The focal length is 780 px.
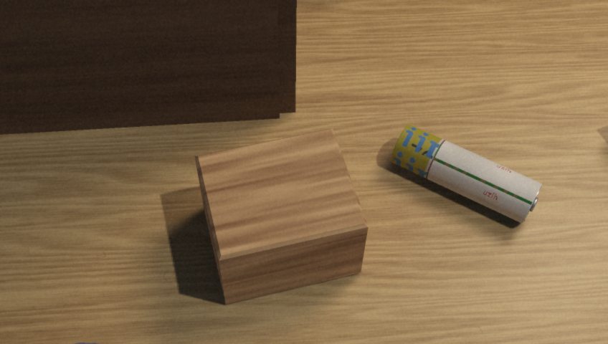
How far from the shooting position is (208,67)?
37.3cm

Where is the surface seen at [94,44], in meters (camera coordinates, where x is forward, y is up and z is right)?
(0.353, 0.058, -0.095)

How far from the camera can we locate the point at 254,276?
1.095 feet

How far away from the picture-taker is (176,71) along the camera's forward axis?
14.69 inches

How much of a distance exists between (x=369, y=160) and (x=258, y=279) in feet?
0.31

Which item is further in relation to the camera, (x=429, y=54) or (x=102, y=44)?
(x=429, y=54)

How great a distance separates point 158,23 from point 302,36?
0.12m

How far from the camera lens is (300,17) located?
452 millimetres

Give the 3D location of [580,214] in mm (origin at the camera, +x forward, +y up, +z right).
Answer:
(379, -21, 134)

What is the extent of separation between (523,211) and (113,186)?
19.7 cm

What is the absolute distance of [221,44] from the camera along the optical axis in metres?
0.36

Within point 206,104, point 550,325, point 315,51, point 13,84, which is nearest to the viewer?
point 550,325

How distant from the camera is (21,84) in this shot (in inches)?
14.62

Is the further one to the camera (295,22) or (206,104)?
(206,104)

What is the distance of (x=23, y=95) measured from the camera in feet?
1.24

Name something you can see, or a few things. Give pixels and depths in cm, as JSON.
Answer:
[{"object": "battery", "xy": [466, 173], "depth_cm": 36.9}]

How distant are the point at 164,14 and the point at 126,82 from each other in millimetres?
49

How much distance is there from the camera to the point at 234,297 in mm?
345
